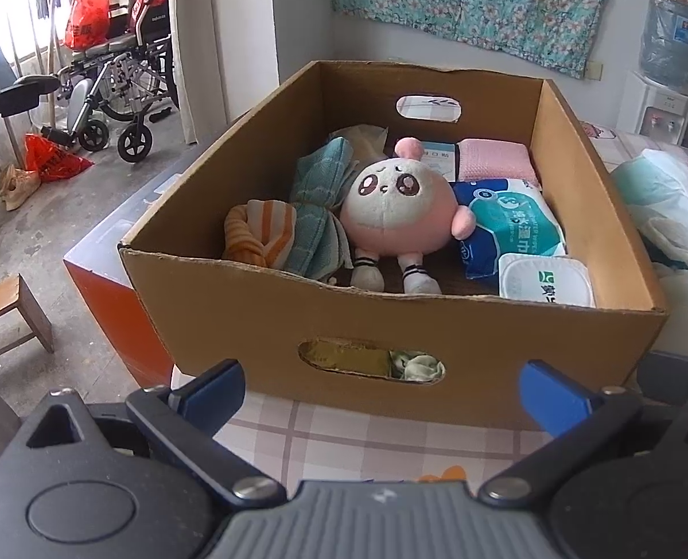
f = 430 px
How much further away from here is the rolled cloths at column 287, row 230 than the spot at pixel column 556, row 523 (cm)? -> 26.0
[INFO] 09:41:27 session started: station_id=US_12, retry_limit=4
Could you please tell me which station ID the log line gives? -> The station ID is US_12.
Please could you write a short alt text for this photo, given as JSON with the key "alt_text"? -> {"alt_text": "A robot gripper in front of an open cardboard box holding a round plush toy, folded cloths and packaged items on a checked tablecloth."}
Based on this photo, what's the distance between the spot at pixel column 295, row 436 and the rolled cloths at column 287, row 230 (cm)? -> 14.4
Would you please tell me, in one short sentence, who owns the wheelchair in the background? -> I'm sorry, but the photo doesn't show who owns the wheelchair.
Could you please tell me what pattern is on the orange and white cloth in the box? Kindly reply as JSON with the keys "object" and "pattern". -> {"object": "orange and white cloth", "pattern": "striped"}
